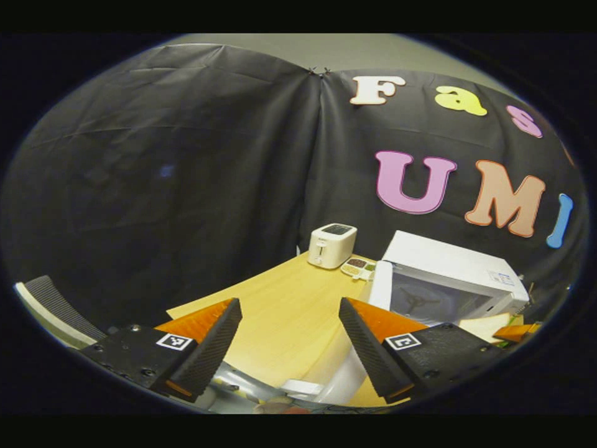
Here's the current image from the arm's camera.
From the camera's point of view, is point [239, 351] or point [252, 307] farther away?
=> point [252, 307]
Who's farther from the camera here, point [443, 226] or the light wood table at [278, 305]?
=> point [443, 226]
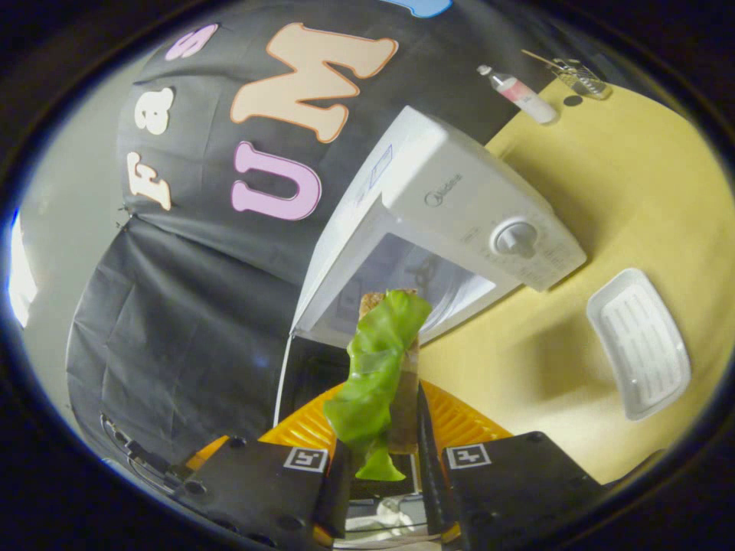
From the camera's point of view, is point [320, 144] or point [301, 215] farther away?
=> point [301, 215]
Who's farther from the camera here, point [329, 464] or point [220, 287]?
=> point [220, 287]
